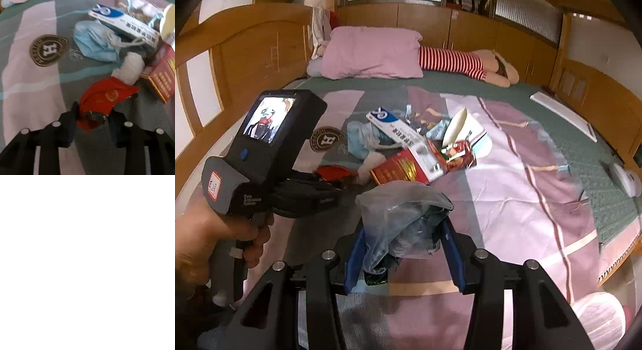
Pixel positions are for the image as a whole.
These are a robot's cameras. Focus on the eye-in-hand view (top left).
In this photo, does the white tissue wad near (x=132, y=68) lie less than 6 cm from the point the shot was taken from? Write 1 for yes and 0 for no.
0

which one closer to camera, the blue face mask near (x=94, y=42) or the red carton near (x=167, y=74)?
the red carton

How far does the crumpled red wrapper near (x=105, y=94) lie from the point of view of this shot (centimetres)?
around 9.8 cm

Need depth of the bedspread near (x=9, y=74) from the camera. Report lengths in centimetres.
around 17.1 cm

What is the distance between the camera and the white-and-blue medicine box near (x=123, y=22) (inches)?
around 5.9 in

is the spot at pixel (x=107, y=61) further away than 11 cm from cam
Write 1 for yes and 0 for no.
1

